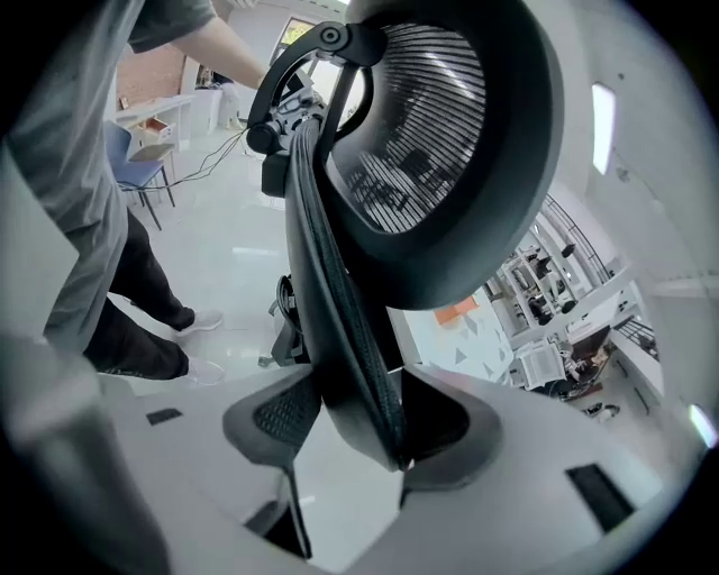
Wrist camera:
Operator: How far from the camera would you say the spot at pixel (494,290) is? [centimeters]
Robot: 210.7
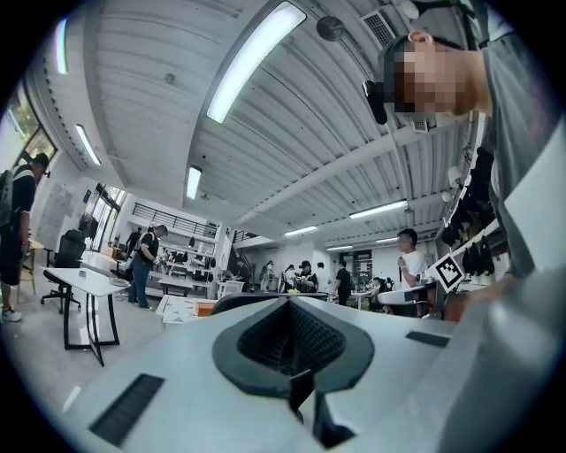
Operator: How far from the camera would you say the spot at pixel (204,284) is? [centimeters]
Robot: 331.5
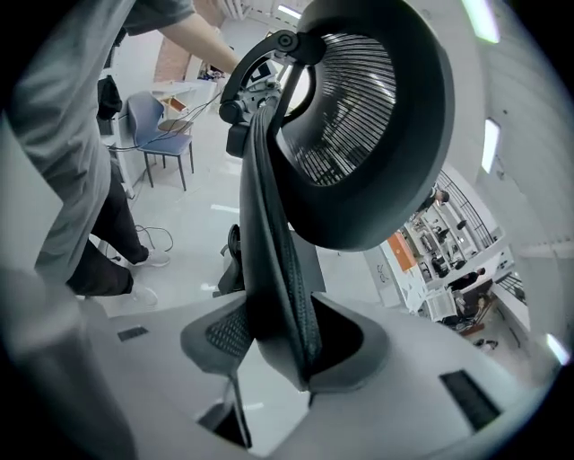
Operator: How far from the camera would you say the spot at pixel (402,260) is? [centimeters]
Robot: 68.3
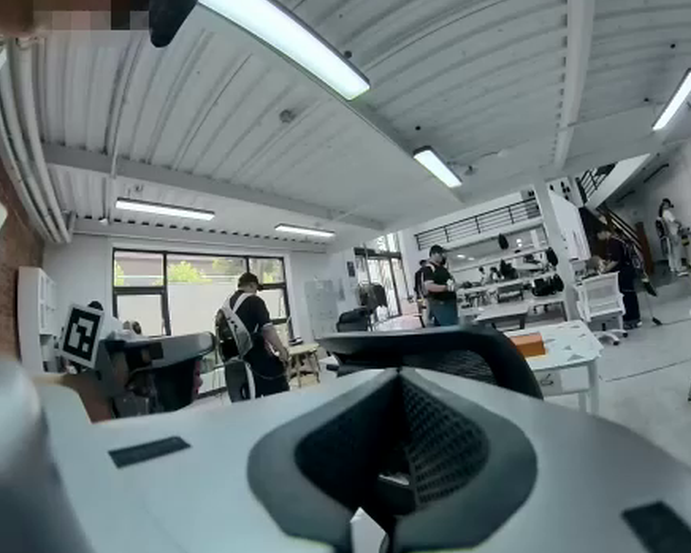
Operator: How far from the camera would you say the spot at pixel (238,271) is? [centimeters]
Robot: 520.0
